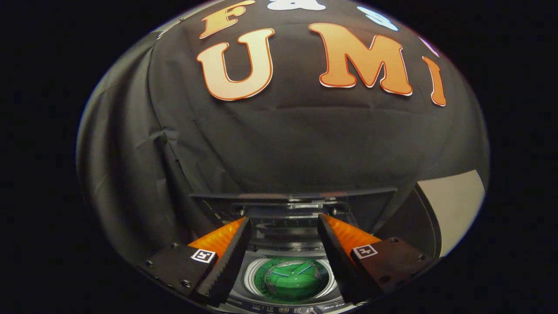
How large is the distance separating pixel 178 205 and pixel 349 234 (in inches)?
29.13

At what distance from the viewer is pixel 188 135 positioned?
52.6cm

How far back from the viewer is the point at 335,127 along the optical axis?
17.56 inches

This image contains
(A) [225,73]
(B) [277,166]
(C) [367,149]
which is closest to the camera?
(A) [225,73]

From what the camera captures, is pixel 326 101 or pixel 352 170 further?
pixel 352 170

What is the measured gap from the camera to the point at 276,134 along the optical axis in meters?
0.499

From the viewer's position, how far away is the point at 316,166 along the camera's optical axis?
0.546 m

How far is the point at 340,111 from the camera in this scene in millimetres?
410

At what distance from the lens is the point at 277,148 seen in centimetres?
53.4

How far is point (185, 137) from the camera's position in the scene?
0.519 meters

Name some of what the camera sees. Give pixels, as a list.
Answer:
- washing machine drum (250,272)

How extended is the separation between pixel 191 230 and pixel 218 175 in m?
0.419

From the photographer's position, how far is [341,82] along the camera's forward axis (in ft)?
1.135

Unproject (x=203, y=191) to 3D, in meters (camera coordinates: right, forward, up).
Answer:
(-0.411, 0.628, -0.194)

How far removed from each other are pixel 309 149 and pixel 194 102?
52.7cm

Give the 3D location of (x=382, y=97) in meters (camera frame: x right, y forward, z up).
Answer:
(0.342, 0.344, 0.245)

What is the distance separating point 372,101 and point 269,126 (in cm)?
38.3

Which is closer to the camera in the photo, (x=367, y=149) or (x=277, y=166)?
(x=367, y=149)
